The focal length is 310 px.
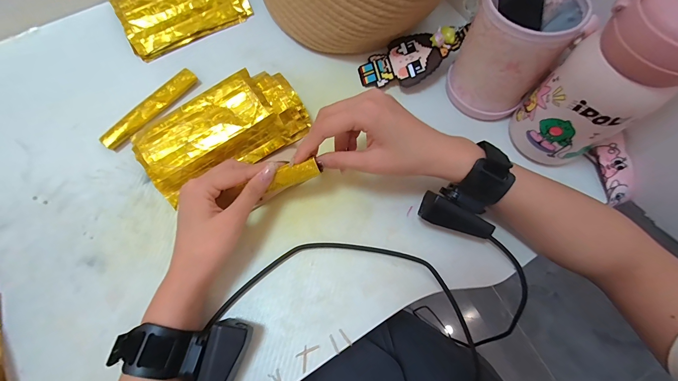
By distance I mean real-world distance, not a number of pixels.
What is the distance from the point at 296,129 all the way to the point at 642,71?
30.7cm

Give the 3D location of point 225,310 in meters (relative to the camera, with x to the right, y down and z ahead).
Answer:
(-0.111, 0.117, 0.300)

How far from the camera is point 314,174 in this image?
0.29 metres

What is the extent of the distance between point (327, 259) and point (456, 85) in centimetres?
25.6

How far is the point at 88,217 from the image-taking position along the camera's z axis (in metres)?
0.34

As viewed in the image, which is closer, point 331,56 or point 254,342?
point 254,342

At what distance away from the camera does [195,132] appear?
0.33 metres

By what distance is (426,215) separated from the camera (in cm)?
31.0

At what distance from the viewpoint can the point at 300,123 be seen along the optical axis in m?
0.36

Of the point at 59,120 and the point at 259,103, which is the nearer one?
the point at 259,103

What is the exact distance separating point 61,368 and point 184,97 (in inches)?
12.11

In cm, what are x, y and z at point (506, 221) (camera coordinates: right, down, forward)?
(17.0, 3.2, 31.4)

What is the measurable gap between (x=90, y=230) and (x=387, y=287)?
0.32 metres

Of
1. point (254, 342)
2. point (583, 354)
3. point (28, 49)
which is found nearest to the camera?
point (254, 342)

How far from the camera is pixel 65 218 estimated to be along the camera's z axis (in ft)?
1.10

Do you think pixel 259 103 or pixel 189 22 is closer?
pixel 259 103

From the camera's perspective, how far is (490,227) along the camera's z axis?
12.24 inches

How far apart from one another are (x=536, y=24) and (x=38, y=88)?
603mm

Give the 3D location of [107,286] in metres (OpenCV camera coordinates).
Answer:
(-0.235, 0.097, 0.313)

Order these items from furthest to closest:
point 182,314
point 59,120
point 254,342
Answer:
point 59,120, point 254,342, point 182,314

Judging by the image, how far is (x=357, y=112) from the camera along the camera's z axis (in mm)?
254

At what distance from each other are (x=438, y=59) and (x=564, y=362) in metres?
1.11

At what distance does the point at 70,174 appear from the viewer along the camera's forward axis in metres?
0.35
